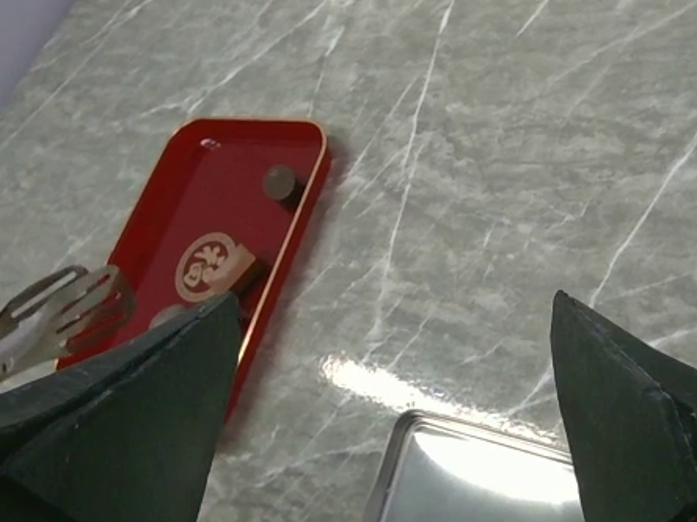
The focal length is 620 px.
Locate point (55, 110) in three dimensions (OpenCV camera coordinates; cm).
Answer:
(-31.3, -16.3, 68.7)

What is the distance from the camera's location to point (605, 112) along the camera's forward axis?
363 mm

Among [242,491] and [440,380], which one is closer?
[440,380]

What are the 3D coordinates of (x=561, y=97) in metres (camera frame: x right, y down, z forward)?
(0.137, -0.106, 0.383)

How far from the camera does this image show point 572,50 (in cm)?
39.3

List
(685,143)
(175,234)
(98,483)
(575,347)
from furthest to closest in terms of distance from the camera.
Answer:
(175,234) → (685,143) → (575,347) → (98,483)

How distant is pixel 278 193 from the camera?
439 millimetres

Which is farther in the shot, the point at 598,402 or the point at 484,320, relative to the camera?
the point at 484,320

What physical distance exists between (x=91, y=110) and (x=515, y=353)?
0.519 meters

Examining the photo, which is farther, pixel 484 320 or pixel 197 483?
pixel 484 320

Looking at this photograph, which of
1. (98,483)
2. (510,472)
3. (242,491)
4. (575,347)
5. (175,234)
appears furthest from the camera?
(175,234)

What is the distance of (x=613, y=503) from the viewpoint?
0.324 feet

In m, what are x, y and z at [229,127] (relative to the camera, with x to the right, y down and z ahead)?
(-0.096, -0.109, 0.513)

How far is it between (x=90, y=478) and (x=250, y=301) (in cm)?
35.1

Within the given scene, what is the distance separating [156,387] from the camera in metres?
0.106

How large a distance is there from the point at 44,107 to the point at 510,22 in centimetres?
52.5

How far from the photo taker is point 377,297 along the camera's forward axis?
389mm

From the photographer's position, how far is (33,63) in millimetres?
762

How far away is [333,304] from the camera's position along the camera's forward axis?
15.89 inches

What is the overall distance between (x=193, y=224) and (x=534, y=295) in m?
0.281

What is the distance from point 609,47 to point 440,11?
5.65 inches

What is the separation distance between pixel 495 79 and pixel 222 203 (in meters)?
0.230

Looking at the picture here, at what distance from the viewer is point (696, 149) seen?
0.326 m
